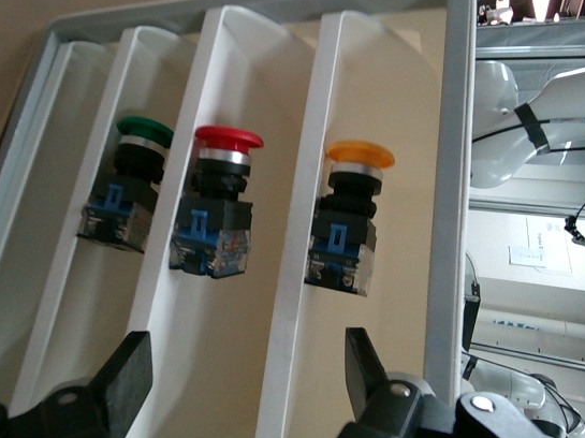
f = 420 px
Distance from the end of the fingers to the green button located at (131,189), please.
[A] 0.22 m
[B] 0.12 m
B
Please estimate how far the orange button located at (347,217) lies ahead of the gripper tips along its pointing axis.
[A] 0.05 m
[B] 0.10 m
A
What left/right and up/down correction puts the orange button located at (347,217) dead ahead of the jaws?
[A] right: 0.05 m, then up: 0.04 m
[B] right: 0.05 m, then down: 0.04 m
[C] left: 0.05 m, then down: 0.04 m
[D] left: 0.05 m, then up: 0.04 m
A
Which way is the red button located at (217,207), left or right of the gripper jaws?
[A] left
[B] right
A
if the hand moves 0.02 m straight ahead, does it still fall short of the red button located at (217,207)
[A] No
[B] Yes
B
